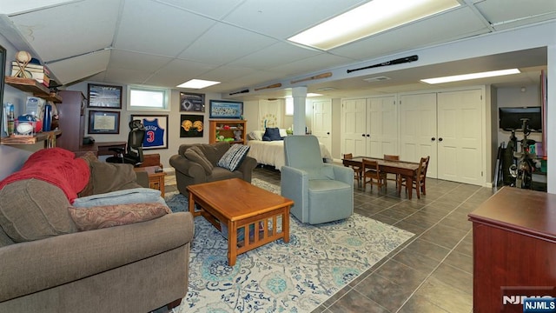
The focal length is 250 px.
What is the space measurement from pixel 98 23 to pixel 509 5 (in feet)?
10.7

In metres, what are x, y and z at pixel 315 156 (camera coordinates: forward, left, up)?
(3.76, -0.57, 0.01)

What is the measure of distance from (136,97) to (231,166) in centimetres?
348

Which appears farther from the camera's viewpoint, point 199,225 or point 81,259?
point 199,225

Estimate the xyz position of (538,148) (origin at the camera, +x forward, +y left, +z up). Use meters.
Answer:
(5.00, -5.24, 0.17)

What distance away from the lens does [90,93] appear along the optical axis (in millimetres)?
5281

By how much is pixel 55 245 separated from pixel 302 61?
3320 millimetres

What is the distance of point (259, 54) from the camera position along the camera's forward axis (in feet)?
10.5

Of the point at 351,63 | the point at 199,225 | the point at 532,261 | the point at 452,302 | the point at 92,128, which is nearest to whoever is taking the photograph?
the point at 532,261

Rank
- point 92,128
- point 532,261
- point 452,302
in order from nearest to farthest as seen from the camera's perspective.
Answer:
point 532,261 < point 452,302 < point 92,128

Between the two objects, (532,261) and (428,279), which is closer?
(532,261)

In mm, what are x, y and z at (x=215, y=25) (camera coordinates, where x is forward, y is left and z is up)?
(2275, 577, 1198)

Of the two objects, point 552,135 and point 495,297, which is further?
point 552,135

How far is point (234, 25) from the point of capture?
227 centimetres

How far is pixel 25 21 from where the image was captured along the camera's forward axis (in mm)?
1546

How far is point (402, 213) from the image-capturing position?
3.56 m

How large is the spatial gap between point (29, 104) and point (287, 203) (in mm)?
2422

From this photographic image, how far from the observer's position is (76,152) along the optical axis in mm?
3756

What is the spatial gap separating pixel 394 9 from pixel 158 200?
2428 millimetres

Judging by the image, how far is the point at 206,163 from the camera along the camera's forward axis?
12.9 ft

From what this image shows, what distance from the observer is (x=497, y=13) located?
2.04 meters

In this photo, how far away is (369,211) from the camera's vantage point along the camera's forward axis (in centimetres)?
363

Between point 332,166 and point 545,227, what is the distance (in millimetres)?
2535
